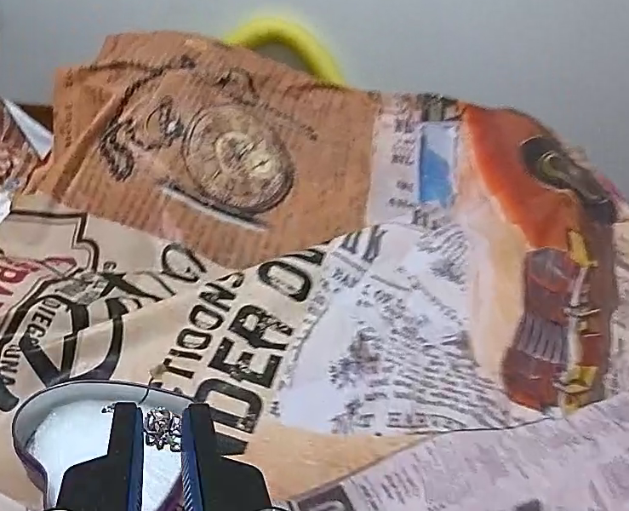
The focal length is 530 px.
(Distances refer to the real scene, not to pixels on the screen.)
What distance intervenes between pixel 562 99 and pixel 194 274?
4.031 feet

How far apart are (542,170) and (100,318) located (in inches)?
21.55

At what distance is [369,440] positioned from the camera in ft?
0.908

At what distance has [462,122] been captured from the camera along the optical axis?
0.718 meters

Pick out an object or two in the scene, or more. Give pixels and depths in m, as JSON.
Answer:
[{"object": "box", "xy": [53, 430], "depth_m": 0.243}]

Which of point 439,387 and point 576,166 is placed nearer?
point 439,387

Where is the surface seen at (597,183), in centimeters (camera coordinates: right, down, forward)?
(38.3, -9.6, 62.1)

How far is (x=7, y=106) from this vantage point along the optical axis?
821mm

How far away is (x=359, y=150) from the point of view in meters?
0.672

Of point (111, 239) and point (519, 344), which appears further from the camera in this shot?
point (111, 239)

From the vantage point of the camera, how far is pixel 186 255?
485 millimetres

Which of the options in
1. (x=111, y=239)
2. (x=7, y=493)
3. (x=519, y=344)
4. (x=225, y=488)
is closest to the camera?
(x=225, y=488)

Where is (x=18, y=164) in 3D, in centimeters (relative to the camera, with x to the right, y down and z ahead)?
(-52.5, -17.5, 83.3)

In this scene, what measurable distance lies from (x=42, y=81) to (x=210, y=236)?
1.316 metres

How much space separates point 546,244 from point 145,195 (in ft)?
1.402

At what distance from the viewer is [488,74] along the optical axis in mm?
1292

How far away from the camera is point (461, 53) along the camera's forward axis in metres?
1.272

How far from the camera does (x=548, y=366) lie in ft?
1.288
